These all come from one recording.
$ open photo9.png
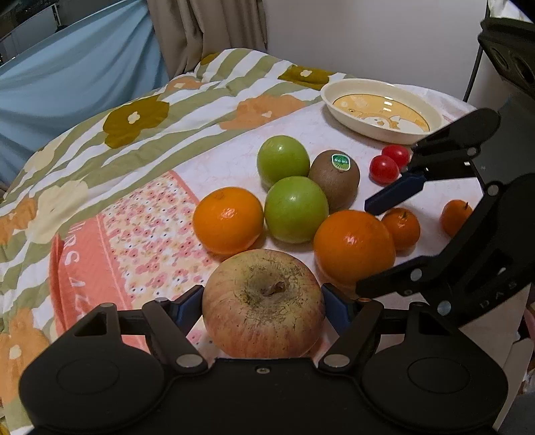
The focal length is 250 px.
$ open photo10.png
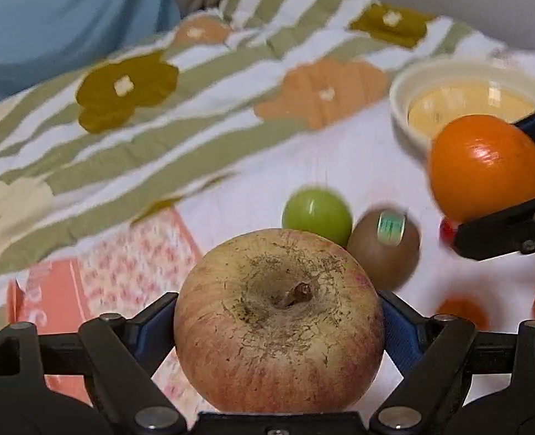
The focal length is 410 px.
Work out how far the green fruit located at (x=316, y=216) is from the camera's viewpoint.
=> Approximately 28.4 cm.
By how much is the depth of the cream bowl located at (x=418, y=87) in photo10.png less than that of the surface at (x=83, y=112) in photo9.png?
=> 53.2 cm.
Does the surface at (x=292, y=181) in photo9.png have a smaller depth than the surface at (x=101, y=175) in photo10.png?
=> Yep.
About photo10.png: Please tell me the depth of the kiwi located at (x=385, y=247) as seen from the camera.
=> Approximately 26.5 cm.
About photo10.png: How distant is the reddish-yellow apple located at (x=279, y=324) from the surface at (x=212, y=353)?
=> Approximately 2.1 cm.
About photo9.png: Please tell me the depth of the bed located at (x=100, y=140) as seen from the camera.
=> Approximately 69.9 cm.
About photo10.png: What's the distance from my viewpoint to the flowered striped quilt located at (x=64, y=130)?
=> Approximately 85.3 cm.
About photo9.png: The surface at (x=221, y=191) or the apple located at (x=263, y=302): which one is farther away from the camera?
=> The surface at (x=221, y=191).
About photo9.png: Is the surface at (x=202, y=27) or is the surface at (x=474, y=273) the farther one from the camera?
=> The surface at (x=202, y=27).
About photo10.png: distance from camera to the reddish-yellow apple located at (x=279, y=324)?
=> Approximately 11.2 cm.
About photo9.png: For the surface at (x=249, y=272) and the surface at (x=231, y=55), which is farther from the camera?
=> The surface at (x=231, y=55).
